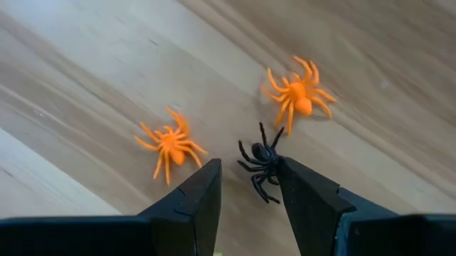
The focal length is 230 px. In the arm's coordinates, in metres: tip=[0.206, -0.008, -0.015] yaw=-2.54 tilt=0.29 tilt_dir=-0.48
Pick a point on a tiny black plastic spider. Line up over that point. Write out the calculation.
Tiny black plastic spider: pixel (263, 152)
Where the gripper would land: (254, 166)
Error right in the image ≈ 0.005 m
Error up in the image ≈ 0.007 m
Image right, in the arm's axes = (cos(yaw), sin(yaw)) = (cos(-2.54), sin(-2.54)) = (-0.824, -0.566)
Image up, in the arm's axes = (-sin(yaw), cos(yaw)) = (0.566, -0.824)
Move = error right · image right + error up · image up = 0.005 · (-0.824, -0.566) + 0.007 · (0.566, -0.824) = (0.000, -0.009) m
Target = tip + move = (0.206, -0.008) + (0.000, -0.009) = (0.206, -0.017) m
Length of the move = √(0.000² + (-0.009)²) = 0.009 m
Already lined up (within 0.02 m)? 0.009 < 0.02, so yes
